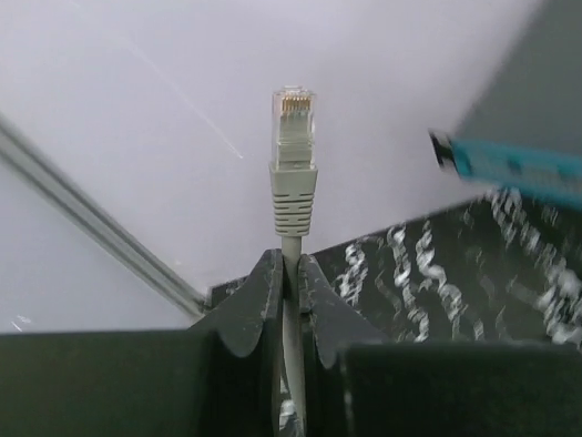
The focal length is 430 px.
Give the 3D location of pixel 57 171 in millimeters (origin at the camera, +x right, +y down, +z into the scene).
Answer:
(-307, -62, 568)

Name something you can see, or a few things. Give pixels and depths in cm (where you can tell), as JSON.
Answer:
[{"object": "white wall", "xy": [108, 74], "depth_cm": 48.9}, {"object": "grey cable", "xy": [293, 251]}]

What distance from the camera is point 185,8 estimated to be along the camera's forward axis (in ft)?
1.455

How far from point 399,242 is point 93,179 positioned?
45.5 cm

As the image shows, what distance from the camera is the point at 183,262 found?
737 millimetres

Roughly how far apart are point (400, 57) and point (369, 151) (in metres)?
0.137

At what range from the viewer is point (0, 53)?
0.470m

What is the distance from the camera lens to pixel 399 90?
0.522 m

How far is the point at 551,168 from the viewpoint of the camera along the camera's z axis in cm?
27.9

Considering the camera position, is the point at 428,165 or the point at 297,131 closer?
the point at 297,131

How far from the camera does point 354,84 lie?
0.514m

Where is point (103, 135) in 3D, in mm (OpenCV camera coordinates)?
(-236, -104, 545)

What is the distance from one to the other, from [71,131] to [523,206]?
62.0 centimetres

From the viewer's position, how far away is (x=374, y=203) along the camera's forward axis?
2.178ft

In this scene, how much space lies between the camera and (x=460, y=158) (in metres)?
0.329

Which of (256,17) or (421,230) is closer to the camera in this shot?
(256,17)

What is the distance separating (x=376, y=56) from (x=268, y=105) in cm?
14.0
